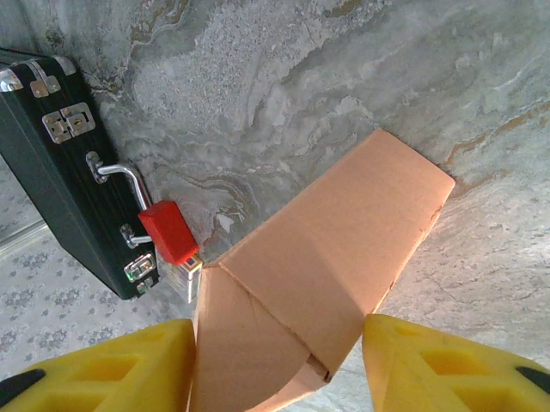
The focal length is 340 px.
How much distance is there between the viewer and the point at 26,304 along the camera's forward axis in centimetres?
69.6

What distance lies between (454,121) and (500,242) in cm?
5.8

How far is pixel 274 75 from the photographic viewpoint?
0.17 metres

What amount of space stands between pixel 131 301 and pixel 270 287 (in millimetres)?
773

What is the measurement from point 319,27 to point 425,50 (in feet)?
0.15

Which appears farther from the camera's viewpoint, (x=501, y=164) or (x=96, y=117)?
(x=96, y=117)

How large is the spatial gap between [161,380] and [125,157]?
32.4cm

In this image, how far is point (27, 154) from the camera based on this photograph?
1.089 ft

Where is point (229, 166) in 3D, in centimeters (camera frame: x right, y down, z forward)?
(-3.4, -2.9, 24.2)

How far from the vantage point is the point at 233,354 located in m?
0.08

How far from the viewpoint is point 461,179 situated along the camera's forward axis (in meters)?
0.14

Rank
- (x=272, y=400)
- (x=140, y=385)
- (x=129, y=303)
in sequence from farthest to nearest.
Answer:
(x=129, y=303) > (x=272, y=400) > (x=140, y=385)

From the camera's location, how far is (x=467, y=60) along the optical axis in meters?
0.12

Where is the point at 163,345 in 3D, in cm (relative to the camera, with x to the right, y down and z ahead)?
(-2.5, 3.1, 7.5)

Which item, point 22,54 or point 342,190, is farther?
point 22,54

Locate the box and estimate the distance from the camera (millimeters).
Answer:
(326, 249), 104 millimeters

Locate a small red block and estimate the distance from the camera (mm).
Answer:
[168,232], 328 mm

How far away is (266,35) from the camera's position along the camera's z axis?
0.534ft

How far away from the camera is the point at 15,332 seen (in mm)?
664
